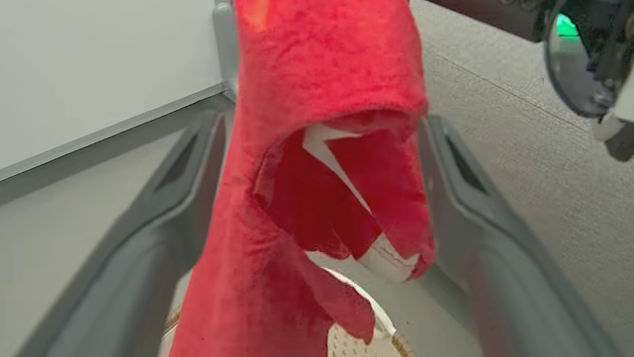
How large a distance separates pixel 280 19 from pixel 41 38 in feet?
2.246

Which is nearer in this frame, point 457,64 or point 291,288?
point 291,288

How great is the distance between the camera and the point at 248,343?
0.163 metres

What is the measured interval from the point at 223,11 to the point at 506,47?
1.709 ft

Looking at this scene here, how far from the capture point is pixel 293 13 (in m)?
0.127

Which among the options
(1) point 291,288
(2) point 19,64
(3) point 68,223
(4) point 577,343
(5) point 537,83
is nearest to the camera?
(4) point 577,343

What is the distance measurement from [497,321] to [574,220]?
1.320 feet

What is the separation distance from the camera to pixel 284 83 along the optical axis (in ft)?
0.411

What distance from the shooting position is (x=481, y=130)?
466 millimetres

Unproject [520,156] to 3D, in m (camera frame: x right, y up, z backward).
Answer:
(0.185, 0.020, -0.444)

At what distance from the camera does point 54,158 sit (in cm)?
79.1

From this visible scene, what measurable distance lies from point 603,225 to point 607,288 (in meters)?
0.058

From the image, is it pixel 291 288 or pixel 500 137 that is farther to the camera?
pixel 500 137

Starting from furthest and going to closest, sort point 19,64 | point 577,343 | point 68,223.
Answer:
point 68,223 → point 19,64 → point 577,343

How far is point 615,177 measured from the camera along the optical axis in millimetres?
398

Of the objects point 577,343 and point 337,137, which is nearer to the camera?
point 577,343

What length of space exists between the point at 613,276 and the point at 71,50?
734mm

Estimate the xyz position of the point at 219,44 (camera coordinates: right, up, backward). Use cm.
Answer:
(-17.7, 24.5, -86.1)

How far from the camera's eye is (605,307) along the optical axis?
0.441 meters

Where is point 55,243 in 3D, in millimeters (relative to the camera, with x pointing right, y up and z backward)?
(-391, -98, -740)

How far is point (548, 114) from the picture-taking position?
428mm

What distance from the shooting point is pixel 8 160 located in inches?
29.26

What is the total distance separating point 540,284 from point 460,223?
0.059ft
